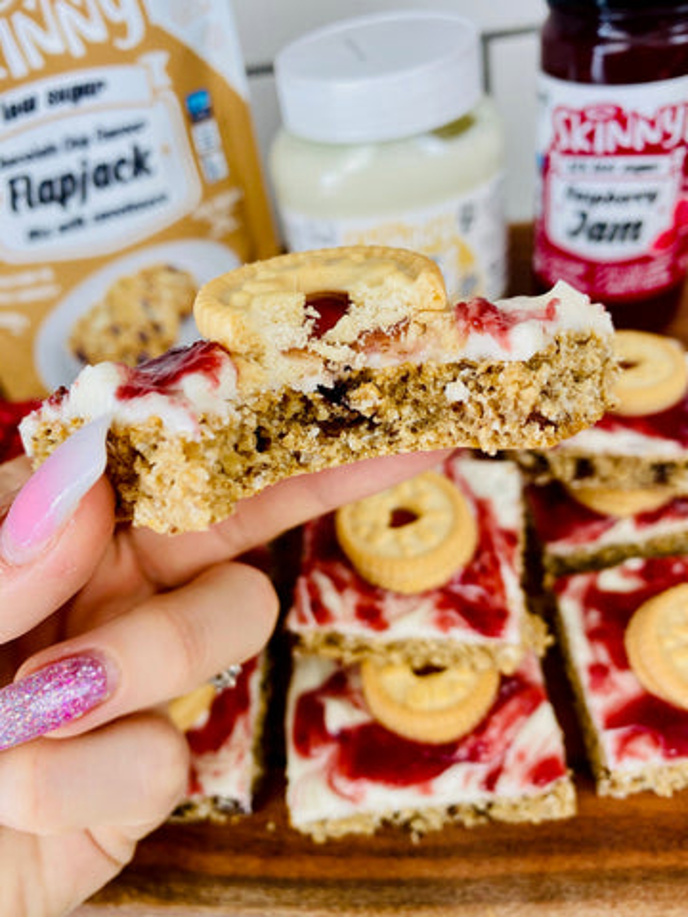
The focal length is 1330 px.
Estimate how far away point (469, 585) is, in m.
0.410
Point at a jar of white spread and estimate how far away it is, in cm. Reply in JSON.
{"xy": [392, 146], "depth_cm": 43.8}
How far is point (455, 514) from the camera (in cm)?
41.7
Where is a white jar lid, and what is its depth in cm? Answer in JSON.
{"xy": [379, 77], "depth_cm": 41.9}
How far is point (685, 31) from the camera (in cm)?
42.0
